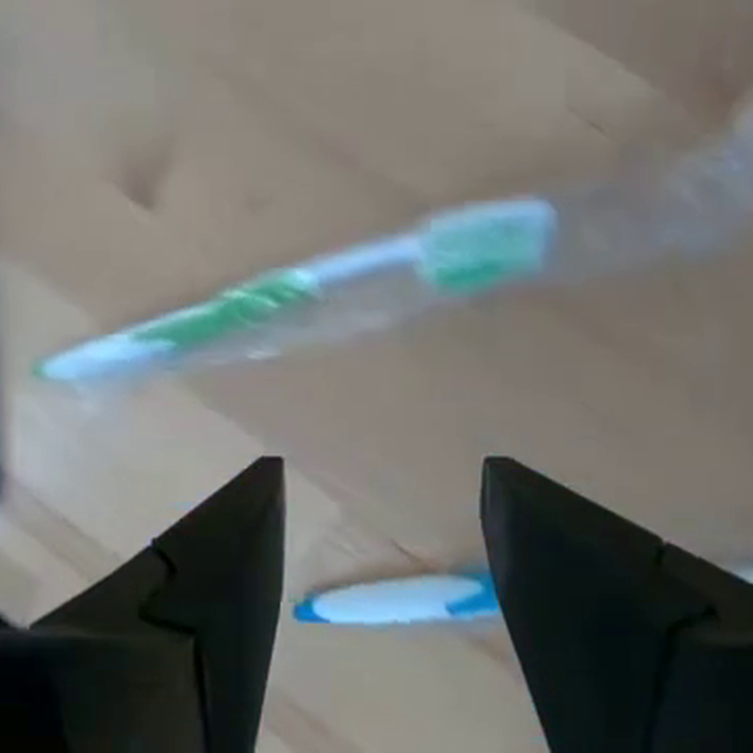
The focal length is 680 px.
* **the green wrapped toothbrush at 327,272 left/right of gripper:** left
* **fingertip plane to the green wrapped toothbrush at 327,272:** 8.5 centimetres
